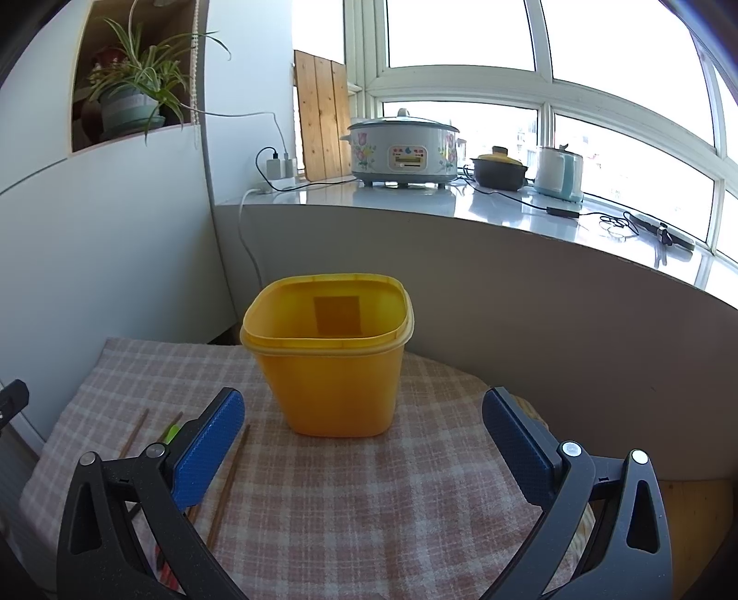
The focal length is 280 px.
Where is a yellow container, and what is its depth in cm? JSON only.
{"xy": [326, 340], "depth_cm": 19.4}
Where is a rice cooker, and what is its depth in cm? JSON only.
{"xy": [403, 148], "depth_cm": 50.5}
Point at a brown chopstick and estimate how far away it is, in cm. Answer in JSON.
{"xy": [239, 451], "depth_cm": 25.4}
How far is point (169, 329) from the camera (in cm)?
52.4
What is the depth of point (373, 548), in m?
0.17
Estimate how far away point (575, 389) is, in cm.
32.1
